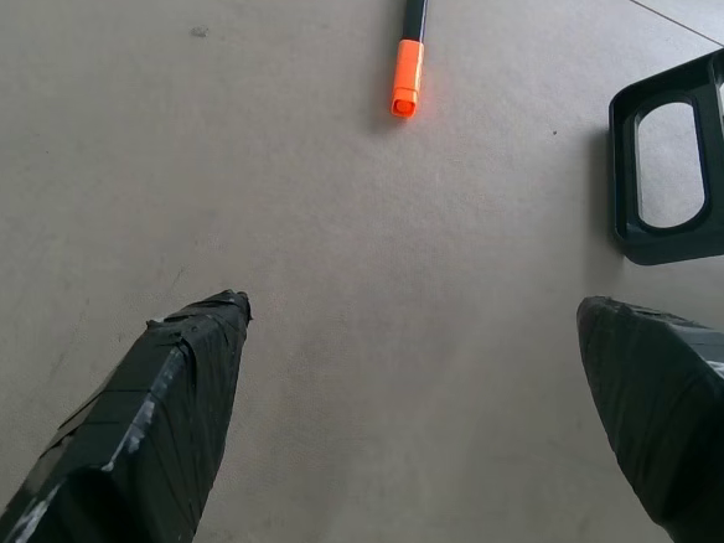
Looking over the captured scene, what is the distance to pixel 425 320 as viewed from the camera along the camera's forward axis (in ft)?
0.49

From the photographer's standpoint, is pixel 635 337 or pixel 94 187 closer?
pixel 635 337

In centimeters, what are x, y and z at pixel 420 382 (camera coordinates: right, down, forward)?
(1.7, 3.2, 13.9)

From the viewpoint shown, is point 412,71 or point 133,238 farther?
point 412,71

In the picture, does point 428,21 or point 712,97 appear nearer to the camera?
point 712,97

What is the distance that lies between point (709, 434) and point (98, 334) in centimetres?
13.4

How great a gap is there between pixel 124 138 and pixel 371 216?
0.09 meters

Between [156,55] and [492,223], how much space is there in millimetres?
138

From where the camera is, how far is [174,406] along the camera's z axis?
6.6 cm

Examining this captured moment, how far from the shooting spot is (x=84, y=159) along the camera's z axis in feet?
0.50

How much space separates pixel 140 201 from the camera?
150 millimetres

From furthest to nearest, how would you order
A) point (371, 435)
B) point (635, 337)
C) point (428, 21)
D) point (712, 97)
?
1. point (428, 21)
2. point (712, 97)
3. point (371, 435)
4. point (635, 337)

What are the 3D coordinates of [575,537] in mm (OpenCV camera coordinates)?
(55, 68, 124)

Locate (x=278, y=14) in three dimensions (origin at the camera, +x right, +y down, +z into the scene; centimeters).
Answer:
(-3.5, -10.6, 20.0)

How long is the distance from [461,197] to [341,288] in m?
0.06

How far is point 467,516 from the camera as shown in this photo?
12.5cm

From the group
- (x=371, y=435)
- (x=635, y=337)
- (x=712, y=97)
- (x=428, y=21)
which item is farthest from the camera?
(x=428, y=21)

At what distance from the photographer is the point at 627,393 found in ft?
0.26

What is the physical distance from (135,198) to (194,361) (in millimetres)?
97

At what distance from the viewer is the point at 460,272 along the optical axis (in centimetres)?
15.8

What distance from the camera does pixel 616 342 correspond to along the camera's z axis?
0.09 metres

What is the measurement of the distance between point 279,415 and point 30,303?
0.244ft

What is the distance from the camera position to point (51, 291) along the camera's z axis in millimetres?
133
